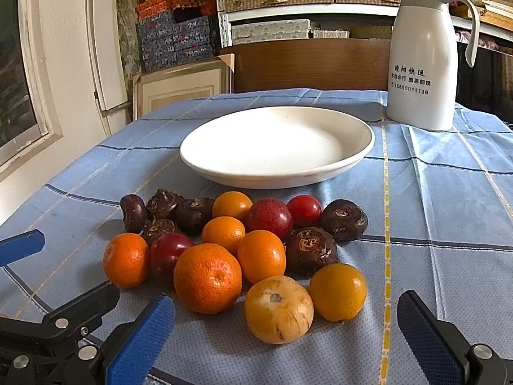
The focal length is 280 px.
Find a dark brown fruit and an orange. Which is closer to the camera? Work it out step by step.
Dark brown fruit: at (344, 219), depth ~ 22.6 cm
Orange: at (207, 274), depth ~ 16.2 cm
Compare the depths: 16.2 < 22.6
Closer to the camera: orange
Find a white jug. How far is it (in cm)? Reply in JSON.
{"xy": [424, 53], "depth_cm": 37.8}
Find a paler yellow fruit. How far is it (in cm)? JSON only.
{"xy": [339, 290], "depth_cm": 15.9}
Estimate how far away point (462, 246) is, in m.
0.21
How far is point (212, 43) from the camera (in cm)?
124.4
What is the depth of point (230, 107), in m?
0.63
